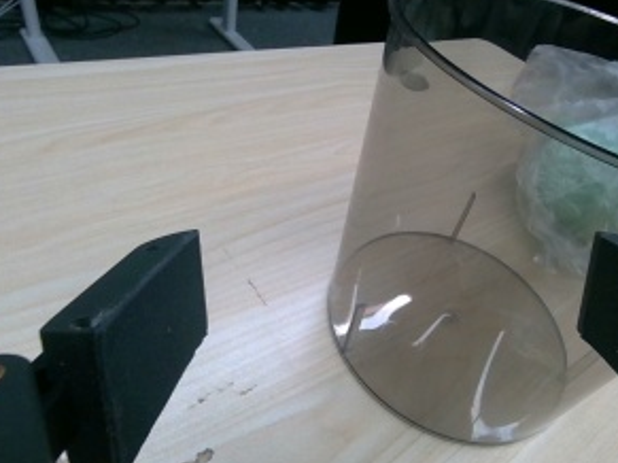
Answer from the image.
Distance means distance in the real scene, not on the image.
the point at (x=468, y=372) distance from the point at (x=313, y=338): 8.8 centimeters.
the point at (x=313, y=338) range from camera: 23.9 centimeters.
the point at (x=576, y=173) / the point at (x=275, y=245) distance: 19.9 centimeters.
